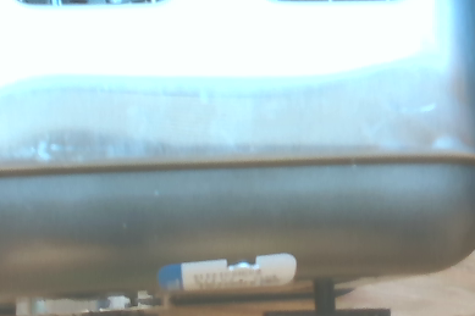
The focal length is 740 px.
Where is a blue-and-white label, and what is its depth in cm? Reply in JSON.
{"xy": [271, 270], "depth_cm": 17.3}
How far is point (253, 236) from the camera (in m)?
0.17
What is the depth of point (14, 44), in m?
0.17
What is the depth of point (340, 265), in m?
0.17
